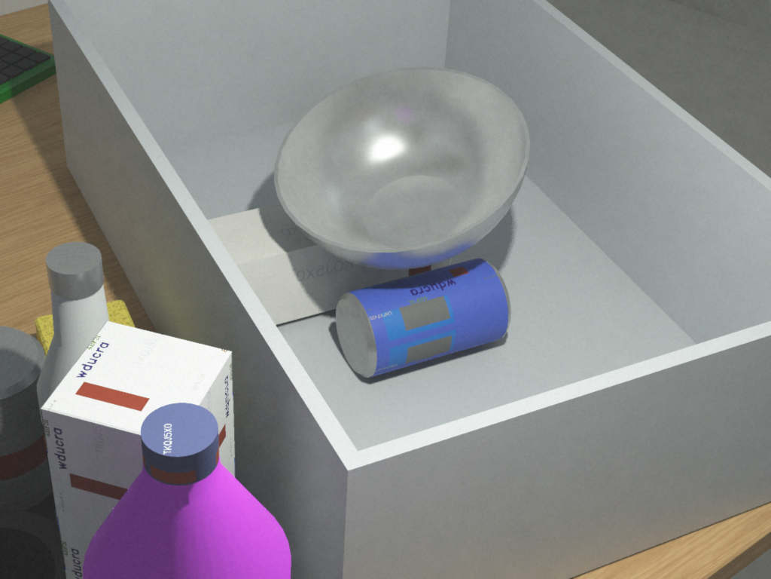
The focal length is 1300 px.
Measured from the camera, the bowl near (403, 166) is 1049 mm away.
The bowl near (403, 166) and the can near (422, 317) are 147 mm apart.
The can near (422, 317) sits 964 mm from the camera.
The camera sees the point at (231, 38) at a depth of 1191 mm.
